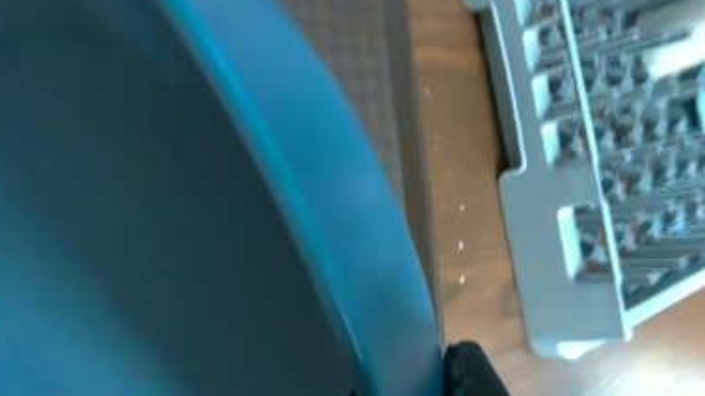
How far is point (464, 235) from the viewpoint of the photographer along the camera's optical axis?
504 mm

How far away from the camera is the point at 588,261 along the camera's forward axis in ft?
1.566

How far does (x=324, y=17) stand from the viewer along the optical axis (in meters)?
0.450

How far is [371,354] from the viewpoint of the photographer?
6.5cm

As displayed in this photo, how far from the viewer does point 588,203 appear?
46.0 centimetres

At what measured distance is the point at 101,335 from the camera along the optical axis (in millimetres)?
141

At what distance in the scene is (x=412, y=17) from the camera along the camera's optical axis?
498 millimetres

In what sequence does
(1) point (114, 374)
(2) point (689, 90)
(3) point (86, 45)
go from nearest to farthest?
(3) point (86, 45), (1) point (114, 374), (2) point (689, 90)

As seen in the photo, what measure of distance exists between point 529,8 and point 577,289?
0.776 feet

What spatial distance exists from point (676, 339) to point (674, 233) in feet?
0.422

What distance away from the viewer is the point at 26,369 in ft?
0.484

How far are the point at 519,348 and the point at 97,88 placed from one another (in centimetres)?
47.5

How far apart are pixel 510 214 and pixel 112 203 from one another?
1.437ft

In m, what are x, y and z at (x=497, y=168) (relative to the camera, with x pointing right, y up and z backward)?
(0.131, 0.027, -0.535)

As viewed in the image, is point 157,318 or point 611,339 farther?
point 611,339

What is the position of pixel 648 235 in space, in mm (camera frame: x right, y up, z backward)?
(310, -40, -605)

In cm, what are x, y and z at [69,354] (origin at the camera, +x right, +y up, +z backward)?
(-6.2, -3.4, -14.5)

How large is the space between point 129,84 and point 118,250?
0.121 feet

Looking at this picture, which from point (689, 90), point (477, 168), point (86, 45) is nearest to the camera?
point (86, 45)

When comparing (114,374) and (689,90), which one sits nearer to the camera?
(114,374)

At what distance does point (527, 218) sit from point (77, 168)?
1.427 ft

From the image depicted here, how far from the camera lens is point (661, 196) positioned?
0.616 m
